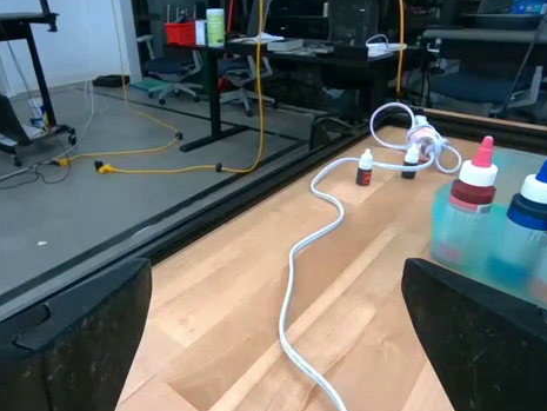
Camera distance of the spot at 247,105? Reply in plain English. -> Seen from the camera, the spot at 247,105 lies at a depth of 3593 millimetres.
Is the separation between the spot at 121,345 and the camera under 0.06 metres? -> No
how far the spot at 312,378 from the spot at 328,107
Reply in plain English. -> Taking depth into account, the spot at 312,378 and the spot at 328,107 are 3541 millimetres apart.
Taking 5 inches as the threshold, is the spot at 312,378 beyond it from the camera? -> Yes
